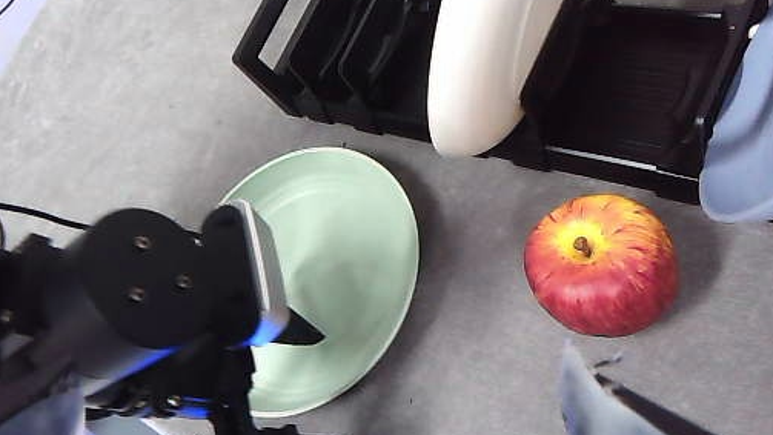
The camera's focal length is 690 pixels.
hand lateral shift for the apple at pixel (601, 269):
right 13 centimeters
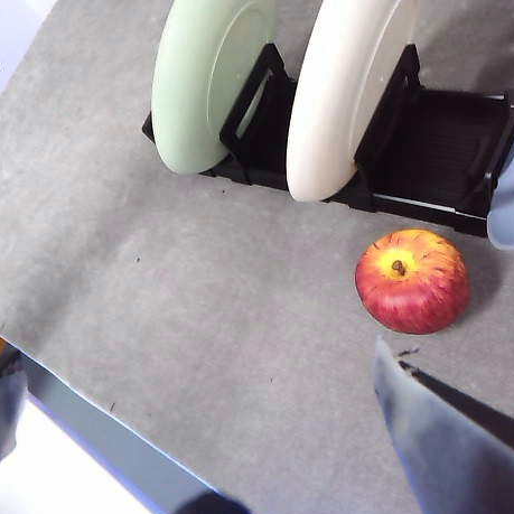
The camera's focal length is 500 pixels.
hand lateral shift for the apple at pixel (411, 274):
right 14 centimeters
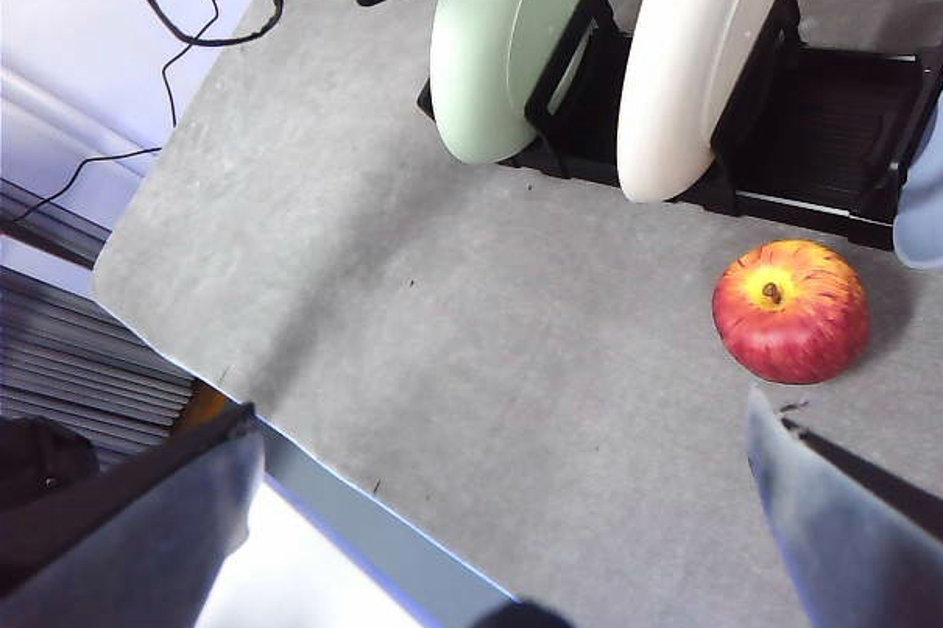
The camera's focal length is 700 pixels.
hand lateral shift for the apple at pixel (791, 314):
right 13 centimeters
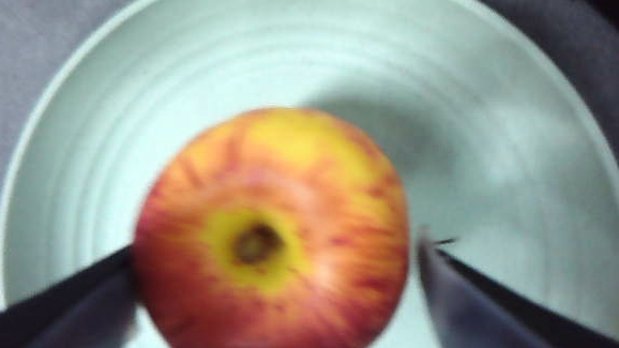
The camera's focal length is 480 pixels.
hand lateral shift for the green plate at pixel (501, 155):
right 7 centimeters
